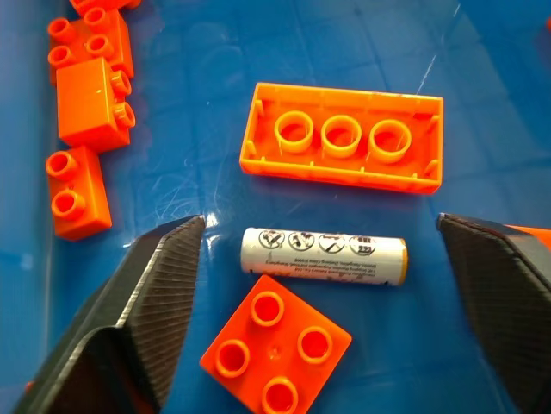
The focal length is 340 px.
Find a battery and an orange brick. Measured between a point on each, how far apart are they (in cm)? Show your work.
Battery: at (343, 258), depth ≈ 10.0 cm
Orange brick: at (278, 349), depth ≈ 9.3 cm
Difference across the image ≈ 3.1 cm
Depth difference = 10.0 - 9.3 = 0.7 cm
Straight-line distance = √(difference across the image² + depth difference²) = √(3.1² + 0.7²) = 3.2 cm
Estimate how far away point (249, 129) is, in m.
0.114
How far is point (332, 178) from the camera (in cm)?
11.0
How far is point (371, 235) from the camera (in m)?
0.112
